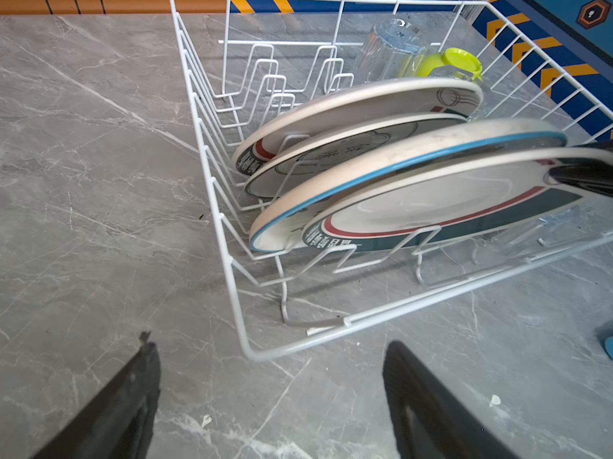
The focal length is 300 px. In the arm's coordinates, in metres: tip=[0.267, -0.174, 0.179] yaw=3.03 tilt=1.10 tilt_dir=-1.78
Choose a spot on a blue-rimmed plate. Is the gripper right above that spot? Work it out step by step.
Blue-rimmed plate: at (388, 156)
Going straight down, the gripper lands at: (229, 393)
Offset right in the image ≈ 0.062 m
Offset up in the image ≈ 0.091 m
Image right, in the arm's axes = (cos(yaw), sin(yaw)) = (cos(3.03), sin(3.03)) = (-0.994, 0.111)
Image up, in the arm's axes = (-sin(yaw), cos(yaw)) = (-0.111, -0.994)
Move = offset right × image right + offset up × image up = 0.062 × (-0.994, 0.111) + 0.091 × (-0.111, -0.994) = (-0.072, -0.084) m
New position = tip + move = (0.267, -0.174) + (-0.072, -0.084) = (0.195, -0.258) m
Length of the move = √((-0.072)² + (-0.084)²) = 0.111 m
Lined up (within 0.02 m)? 0.111 ≥ 0.02, so no
